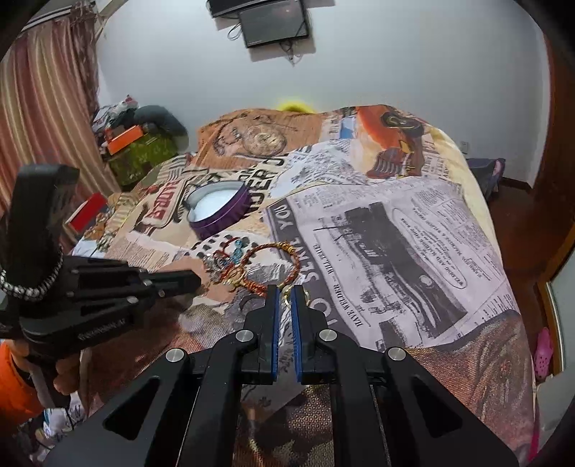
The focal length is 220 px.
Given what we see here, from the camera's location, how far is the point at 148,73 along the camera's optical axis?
120.3 cm

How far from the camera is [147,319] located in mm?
149

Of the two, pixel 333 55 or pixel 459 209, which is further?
pixel 333 55

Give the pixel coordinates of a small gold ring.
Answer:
[286, 297]

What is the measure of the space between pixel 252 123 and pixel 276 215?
0.518 meters

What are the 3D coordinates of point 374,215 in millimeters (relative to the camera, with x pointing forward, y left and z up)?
(246, -112, 26)

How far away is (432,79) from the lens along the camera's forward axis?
0.860m

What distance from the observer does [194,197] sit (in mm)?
338

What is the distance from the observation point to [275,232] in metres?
0.233

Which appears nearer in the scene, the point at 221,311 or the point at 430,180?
the point at 221,311

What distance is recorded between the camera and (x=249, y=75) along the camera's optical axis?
117.1 cm

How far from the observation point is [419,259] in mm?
194

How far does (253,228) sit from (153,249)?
0.580 feet

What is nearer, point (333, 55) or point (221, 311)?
point (221, 311)

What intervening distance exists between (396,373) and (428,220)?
24.0cm

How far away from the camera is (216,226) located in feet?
0.955

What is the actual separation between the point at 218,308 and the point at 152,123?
172.2 cm

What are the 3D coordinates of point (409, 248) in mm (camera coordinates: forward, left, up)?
(208, -138, -11)
